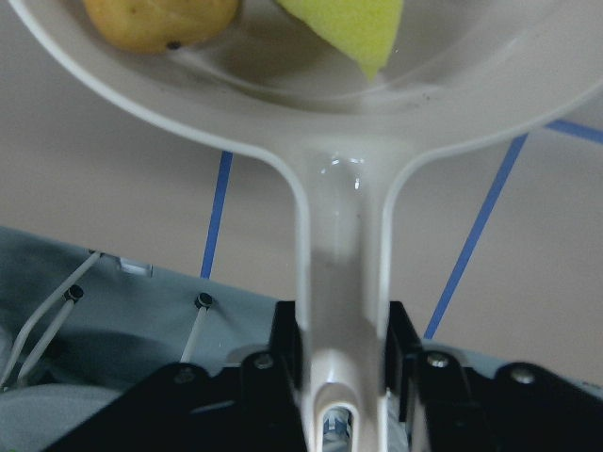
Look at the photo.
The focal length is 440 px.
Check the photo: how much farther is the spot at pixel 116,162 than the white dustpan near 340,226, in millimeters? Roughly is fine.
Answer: approx. 260 mm
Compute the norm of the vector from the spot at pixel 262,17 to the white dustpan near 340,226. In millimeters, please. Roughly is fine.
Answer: approx. 105 mm
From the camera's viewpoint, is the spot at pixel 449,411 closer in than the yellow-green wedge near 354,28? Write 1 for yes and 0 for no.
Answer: 1
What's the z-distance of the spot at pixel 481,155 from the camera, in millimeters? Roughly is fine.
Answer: approx. 374 mm
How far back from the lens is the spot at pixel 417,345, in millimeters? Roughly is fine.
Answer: approx. 120 mm
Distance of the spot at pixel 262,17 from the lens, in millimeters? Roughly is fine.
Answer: approx. 188 mm
